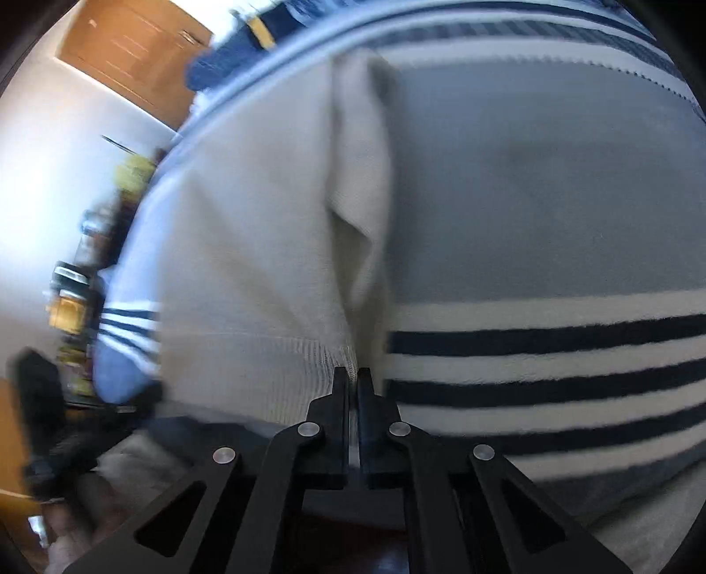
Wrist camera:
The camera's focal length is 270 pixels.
measured depth of pixel (431,92)	16 cm
camera depth of pixel (260,309)	17 cm
dist pixel (350,254) to pixel (382,361)	6 cm
pixel (350,254) distance from viewpoint	15 cm
measured distance pixel (431,92) to pixel (286,379)	24 cm
pixel (388,89) distance from viewpoint	19 cm
further back: pixel (382,361) or pixel (286,379)	pixel (286,379)
camera depth of pixel (392,280)	14 cm
